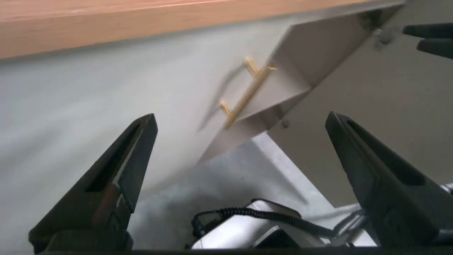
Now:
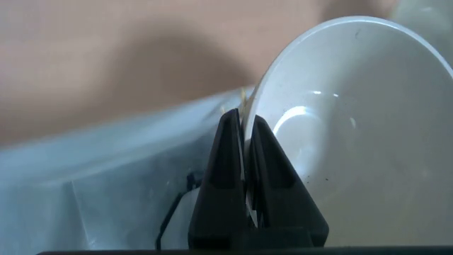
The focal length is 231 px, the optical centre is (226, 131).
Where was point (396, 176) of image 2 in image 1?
out of view
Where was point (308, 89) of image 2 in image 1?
out of view
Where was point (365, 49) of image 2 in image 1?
out of view
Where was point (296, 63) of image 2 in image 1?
out of view
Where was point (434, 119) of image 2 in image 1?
out of view
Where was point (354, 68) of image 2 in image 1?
out of view
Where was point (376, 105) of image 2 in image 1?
out of view
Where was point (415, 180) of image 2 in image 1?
out of view
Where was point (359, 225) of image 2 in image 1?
out of view
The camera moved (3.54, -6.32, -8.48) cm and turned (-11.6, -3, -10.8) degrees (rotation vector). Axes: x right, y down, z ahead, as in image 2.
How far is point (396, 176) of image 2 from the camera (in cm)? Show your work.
In image 1: out of view, so can't triangulate
Depth ≈ 17.3 cm
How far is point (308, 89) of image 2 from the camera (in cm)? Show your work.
In image 1: out of view, so can't triangulate
Depth ≈ 17.5 cm
